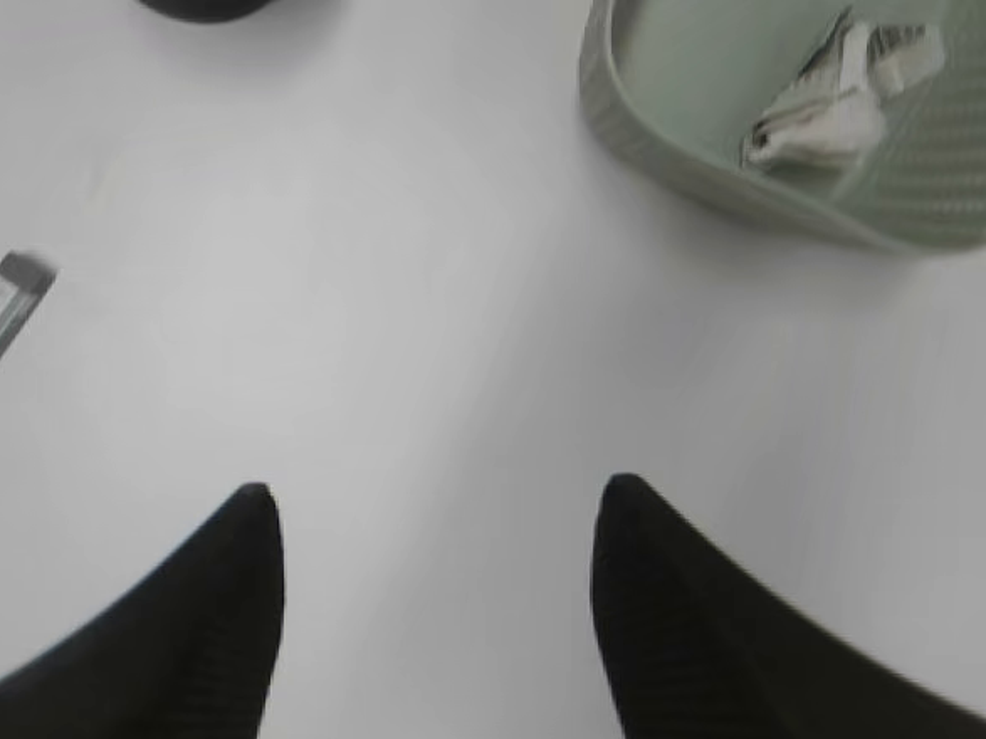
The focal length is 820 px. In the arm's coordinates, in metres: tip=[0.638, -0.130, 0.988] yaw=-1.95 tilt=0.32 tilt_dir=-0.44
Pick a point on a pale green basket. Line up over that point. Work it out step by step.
Pale green basket: at (677, 74)
Spot straight below the gripper: (423, 379)
Error right in the image ≈ 0.097 m
Error up in the image ≈ 0.116 m
Image right, in the arm's axes = (cos(yaw), sin(yaw)) = (cos(-1.95), sin(-1.95)) = (-0.370, -0.929)
Image up, in the arm's axes = (-sin(yaw), cos(yaw)) = (0.929, -0.370)
Move = error right * image right + error up * image up = 0.097 * (-0.370, -0.929) + 0.116 * (0.929, -0.370) = (0.072, -0.133) m
New position = tip + move = (0.638, -0.130) + (0.072, -0.133) = (0.710, -0.263) m
Length of the move = sqrt(0.072^2 + (-0.133)^2) = 0.151 m
Lined up to begin with (within 0.02 m)? 0.151 >= 0.02, so no
